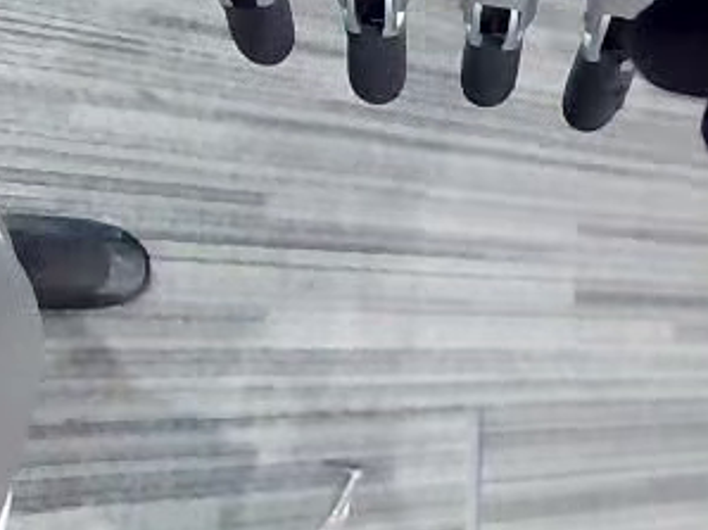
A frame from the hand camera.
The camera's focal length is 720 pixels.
closest between pixel x=666, y=276 and pixel x=150, y=486	pixel x=150, y=486
pixel x=519, y=134 distance to camera (centimeters)	71
viewer distance to pixel x=585, y=333 (centimeters)	74
closer: pixel x=671, y=409 or pixel x=84, y=205	pixel x=84, y=205
distance from camera to pixel x=343, y=362 (centimeters)	66
3D dist pixel x=585, y=333 to pixel x=150, y=486 (centimeters)	42
